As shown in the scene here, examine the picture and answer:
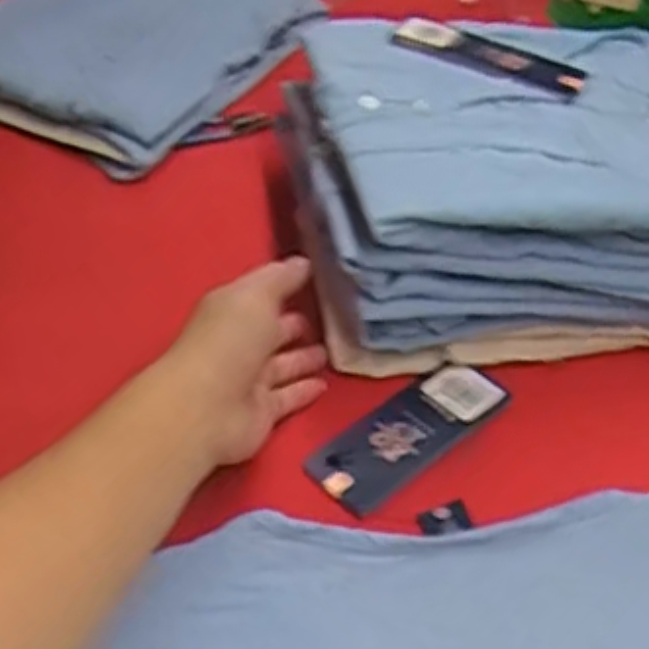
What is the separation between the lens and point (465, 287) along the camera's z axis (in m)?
0.587

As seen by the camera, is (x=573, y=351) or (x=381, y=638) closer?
(x=381, y=638)

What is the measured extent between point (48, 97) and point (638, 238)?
409mm

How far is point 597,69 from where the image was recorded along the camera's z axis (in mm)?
702

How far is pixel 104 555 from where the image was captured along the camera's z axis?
419 mm

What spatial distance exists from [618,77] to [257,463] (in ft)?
1.127

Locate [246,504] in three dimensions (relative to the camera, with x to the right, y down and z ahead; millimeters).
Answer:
(-40, 91, 544)

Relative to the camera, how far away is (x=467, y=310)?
1.957 ft

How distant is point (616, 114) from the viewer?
66.2 cm

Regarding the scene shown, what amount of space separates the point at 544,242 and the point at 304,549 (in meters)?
0.206

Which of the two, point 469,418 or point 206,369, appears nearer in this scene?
point 206,369

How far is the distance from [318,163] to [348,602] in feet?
0.809

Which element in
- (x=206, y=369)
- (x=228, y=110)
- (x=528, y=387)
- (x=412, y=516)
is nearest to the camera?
(x=206, y=369)

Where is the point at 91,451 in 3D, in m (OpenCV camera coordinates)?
(-0.091, 0.050, 0.426)

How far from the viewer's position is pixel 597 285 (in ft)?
1.987

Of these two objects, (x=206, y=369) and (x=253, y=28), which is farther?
(x=253, y=28)

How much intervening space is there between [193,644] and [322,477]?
0.117 meters

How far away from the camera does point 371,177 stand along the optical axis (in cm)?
57.2

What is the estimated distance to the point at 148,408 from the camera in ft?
1.490

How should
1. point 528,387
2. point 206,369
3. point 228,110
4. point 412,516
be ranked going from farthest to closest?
point 228,110 > point 528,387 > point 412,516 > point 206,369

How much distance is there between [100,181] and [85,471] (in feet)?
1.132

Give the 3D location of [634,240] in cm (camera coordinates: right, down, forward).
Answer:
(16.7, -4.5, 59.2)

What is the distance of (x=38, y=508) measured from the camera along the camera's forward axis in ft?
1.315
